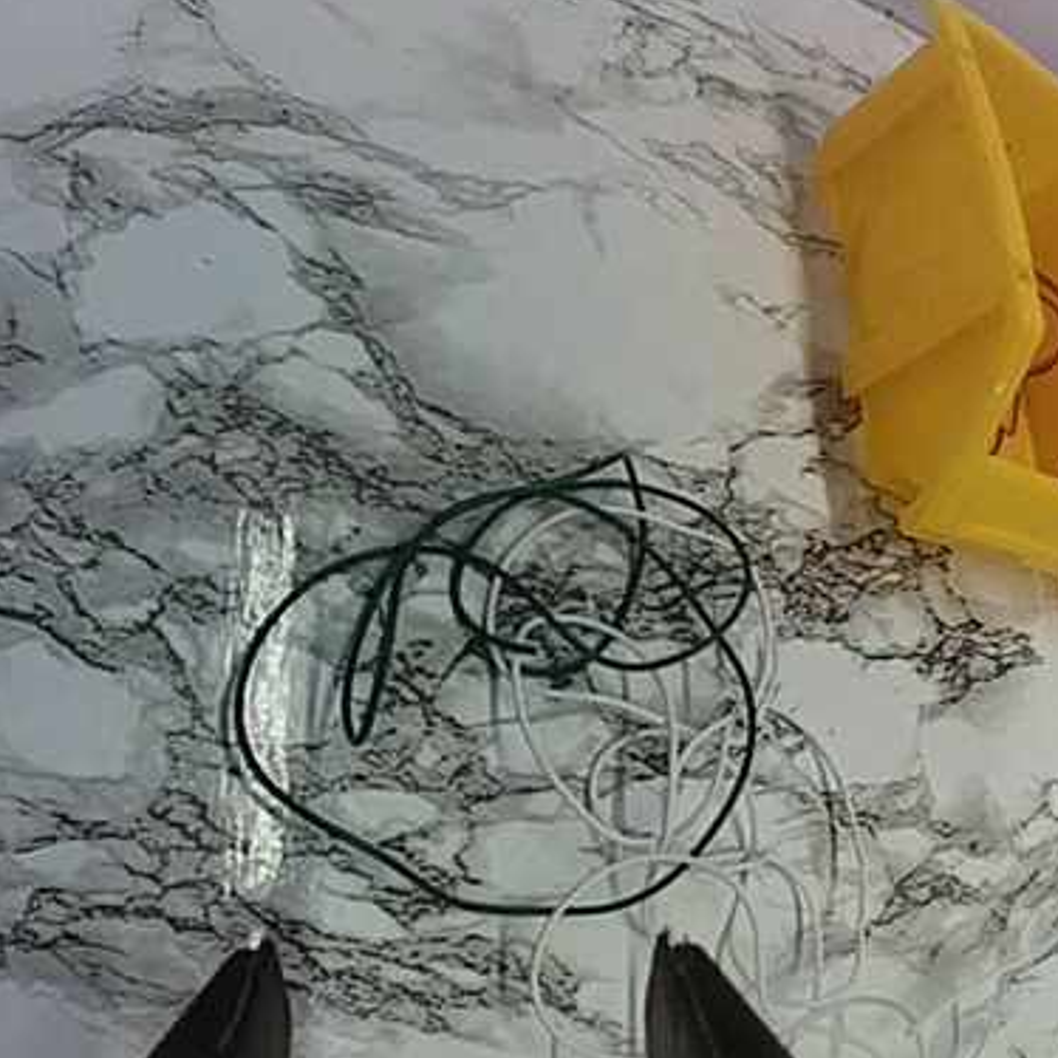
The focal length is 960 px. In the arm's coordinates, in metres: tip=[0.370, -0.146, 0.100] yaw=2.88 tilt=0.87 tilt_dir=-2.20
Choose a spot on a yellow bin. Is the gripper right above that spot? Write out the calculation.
Yellow bin: at (949, 335)
Going straight down, the gripper lands at: (285, 927)
Gap right in the image ≈ 0.169 m
Gap up in the image ≈ 0.143 m
Image right, in the arm's axes = (cos(yaw), sin(yaw)) = (cos(2.88), sin(2.88)) = (-0.966, 0.259)
Image up, in the arm's axes = (-sin(yaw), cos(yaw)) = (-0.259, -0.966)
Move = gap right · image right + gap up · image up = 0.169 · (-0.966, 0.259) + 0.143 · (-0.259, -0.966) = (-0.200, -0.094) m
Goal = tip + move = (0.370, -0.146) + (-0.200, -0.094) = (0.170, -0.240) m
Length of the move = √((-0.200)² + (-0.094)²) = 0.221 m
Lined up (within 0.02 m)? 0.221 ≥ 0.02, so no
